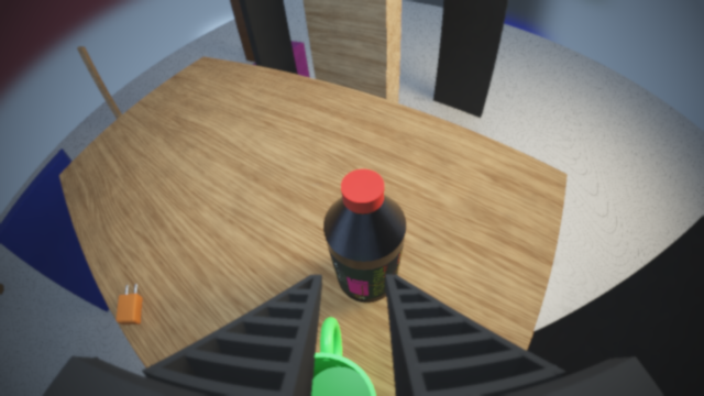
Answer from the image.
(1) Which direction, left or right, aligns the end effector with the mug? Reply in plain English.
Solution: It's left for the mug.
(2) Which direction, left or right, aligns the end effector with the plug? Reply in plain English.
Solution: It's left for the plug.
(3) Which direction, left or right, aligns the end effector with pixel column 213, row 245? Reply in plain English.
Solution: It's left for pixel column 213, row 245.
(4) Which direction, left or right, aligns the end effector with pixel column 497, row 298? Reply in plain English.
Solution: It's right for pixel column 497, row 298.
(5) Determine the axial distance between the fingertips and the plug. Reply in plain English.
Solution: Approx. 0.136m.
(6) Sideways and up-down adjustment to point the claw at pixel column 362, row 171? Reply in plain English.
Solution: Move 0.006m to the right and 0.005m up to align with pixel column 362, row 171.
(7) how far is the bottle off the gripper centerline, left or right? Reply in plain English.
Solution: Best guess: 0.008m to the right.
